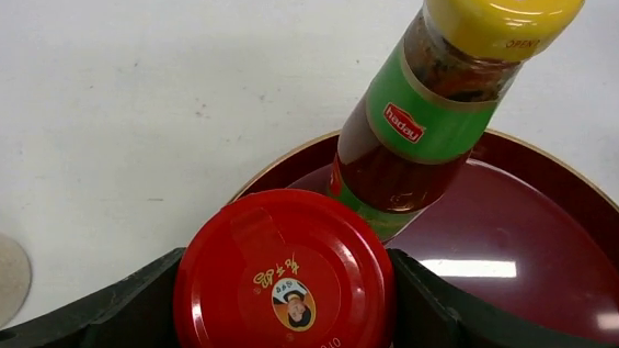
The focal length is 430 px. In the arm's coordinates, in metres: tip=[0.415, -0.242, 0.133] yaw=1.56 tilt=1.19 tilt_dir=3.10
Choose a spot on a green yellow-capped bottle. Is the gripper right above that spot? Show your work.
Green yellow-capped bottle: pixel (419, 128)
Where the gripper would land: (287, 259)
Error right in the image ≈ 0.039 m
Error up in the image ≈ 0.033 m
Image right, in the arm's axes = (cos(yaw), sin(yaw)) = (cos(1.56), sin(1.56)) = (0.011, 1.000)
Image up, in the arm's axes = (-sin(yaw), cos(yaw)) = (-1.000, 0.011)
Move = error right × image right + error up × image up = 0.039 × (0.011, 1.000) + 0.033 × (-1.000, 0.011) = (-0.033, 0.039) m
Goal = tip + move = (0.415, -0.242) + (-0.033, 0.039) = (0.382, -0.203) m
Length of the move = √((-0.033)² + 0.039²) = 0.051 m
Lined up (within 0.02 m)? 0.051 ≥ 0.02, so no
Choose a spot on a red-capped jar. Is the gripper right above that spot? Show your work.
Red-capped jar: pixel (283, 295)
Where the gripper would land: (287, 259)
Error right in the image ≈ -0.003 m
Error up in the image ≈ -0.017 m
Image right, in the arm's axes = (cos(yaw), sin(yaw)) = (cos(1.56), sin(1.56)) = (0.011, 1.000)
Image up, in the arm's axes = (-sin(yaw), cos(yaw)) = (-1.000, 0.011)
Move = error right × image right + error up × image up = -0.003 × (0.011, 1.000) + (-0.017) × (-1.000, 0.011) = (0.017, -0.003) m
Goal = tip + move = (0.415, -0.242) + (0.017, -0.003) = (0.432, -0.245) m
Length of the move = √(0.017² + (-0.003)²) = 0.017 m
Lined up (within 0.02 m)? 0.017 < 0.02, so yes
